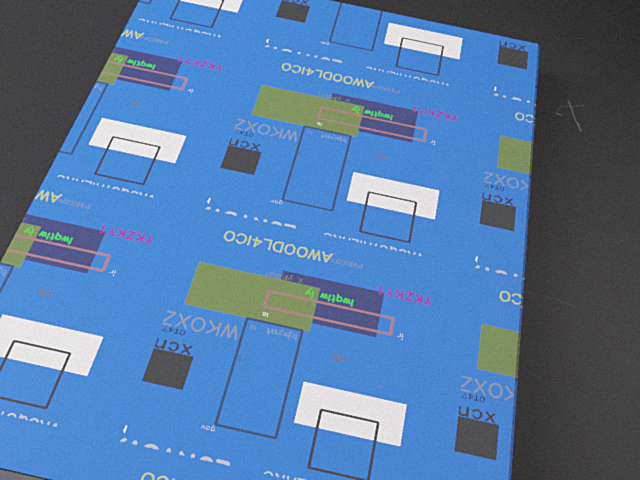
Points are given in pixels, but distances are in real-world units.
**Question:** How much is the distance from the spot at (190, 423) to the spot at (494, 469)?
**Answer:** 87 mm

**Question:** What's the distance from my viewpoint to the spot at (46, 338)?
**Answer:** 308 mm

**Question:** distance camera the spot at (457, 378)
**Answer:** 316 mm

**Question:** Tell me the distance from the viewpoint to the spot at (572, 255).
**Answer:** 376 mm

